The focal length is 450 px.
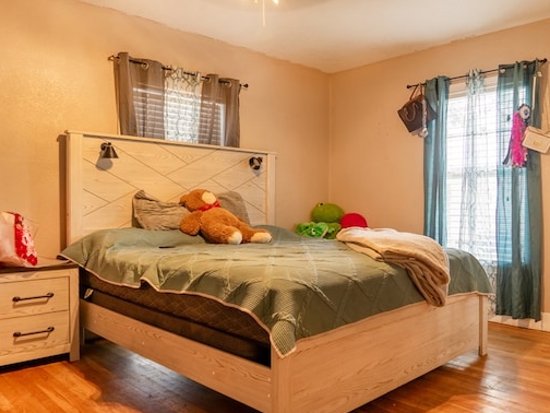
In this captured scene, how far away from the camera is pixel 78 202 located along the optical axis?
9.88ft

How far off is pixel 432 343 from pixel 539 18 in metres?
2.70

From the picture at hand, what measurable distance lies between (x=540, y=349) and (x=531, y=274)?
0.68 meters

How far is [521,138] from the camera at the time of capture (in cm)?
360

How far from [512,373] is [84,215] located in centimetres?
282

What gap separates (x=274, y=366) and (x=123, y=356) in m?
1.60

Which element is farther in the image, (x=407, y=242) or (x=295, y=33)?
(x=295, y=33)

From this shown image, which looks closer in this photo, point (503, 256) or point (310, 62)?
point (503, 256)

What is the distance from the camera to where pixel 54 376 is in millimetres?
2481

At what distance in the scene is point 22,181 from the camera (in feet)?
9.54

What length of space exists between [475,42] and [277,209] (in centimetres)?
229

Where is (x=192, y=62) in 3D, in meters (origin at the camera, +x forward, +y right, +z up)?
(3.82, -0.69, 1.20)

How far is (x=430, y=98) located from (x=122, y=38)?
106 inches

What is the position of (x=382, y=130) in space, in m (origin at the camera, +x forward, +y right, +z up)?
(4.59, 1.07, 0.76)

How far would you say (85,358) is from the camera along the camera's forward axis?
9.12ft

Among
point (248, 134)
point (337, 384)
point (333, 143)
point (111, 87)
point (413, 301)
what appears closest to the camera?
point (337, 384)

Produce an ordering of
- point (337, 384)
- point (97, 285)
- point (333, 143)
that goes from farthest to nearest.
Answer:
point (333, 143) → point (97, 285) → point (337, 384)

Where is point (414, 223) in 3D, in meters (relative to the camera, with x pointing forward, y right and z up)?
(4.34, 1.32, -0.16)

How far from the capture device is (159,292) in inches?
82.9

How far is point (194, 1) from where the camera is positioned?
3.24 m

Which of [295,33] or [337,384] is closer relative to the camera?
[337,384]

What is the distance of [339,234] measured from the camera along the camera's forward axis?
2965 millimetres

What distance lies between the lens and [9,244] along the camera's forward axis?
2.51 metres
